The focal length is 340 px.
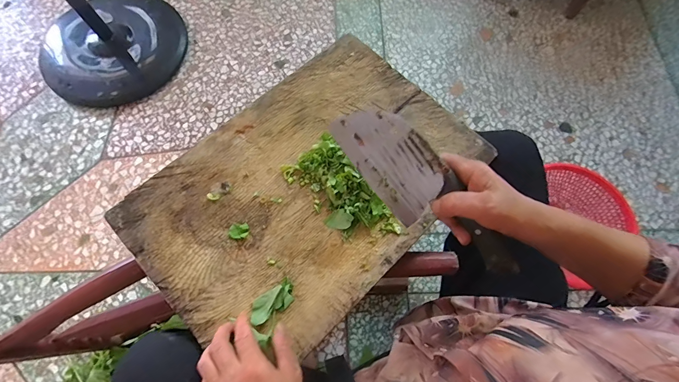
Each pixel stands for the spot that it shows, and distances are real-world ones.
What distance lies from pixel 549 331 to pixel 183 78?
1080mm

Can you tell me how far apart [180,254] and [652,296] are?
0.530 m

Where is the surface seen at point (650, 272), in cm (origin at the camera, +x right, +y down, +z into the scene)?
(29.6, 7.8, 32.2)

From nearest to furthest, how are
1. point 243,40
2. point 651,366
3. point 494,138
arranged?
point 651,366 → point 494,138 → point 243,40

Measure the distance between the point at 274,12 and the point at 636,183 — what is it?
3.838 ft

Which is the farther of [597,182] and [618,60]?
[618,60]

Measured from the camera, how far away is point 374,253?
0.454 meters

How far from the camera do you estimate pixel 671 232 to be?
2.853ft

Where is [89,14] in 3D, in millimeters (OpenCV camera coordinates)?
(-676, -477, 915)

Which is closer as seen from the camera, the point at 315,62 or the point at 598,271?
the point at 598,271

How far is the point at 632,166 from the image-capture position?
0.928m

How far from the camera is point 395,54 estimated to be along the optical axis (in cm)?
104.8

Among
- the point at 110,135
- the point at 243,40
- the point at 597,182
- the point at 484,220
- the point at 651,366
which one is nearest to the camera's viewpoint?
the point at 651,366

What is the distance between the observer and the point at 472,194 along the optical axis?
326 mm

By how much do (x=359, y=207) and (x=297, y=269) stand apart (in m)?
0.117

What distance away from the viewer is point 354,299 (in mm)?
435

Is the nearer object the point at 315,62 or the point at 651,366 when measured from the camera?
the point at 651,366

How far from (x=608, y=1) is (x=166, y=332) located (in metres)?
1.451

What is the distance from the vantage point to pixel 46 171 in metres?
0.913

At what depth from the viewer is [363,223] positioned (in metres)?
0.467

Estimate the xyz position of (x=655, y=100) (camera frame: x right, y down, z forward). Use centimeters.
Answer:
(91.4, -26.2, 97.6)

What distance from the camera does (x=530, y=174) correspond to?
53.5cm

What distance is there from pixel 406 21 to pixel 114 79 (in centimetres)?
88.9
